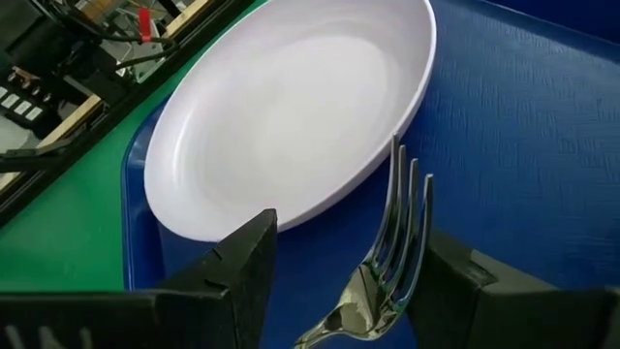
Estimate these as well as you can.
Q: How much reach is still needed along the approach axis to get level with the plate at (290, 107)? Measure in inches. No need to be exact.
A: Around 7 inches forward.
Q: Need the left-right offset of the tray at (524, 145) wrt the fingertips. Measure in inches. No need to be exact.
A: It's 4 inches right.
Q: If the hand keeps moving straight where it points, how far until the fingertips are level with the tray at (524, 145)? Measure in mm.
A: 58 millimeters.
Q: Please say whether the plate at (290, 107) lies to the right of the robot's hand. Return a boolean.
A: False
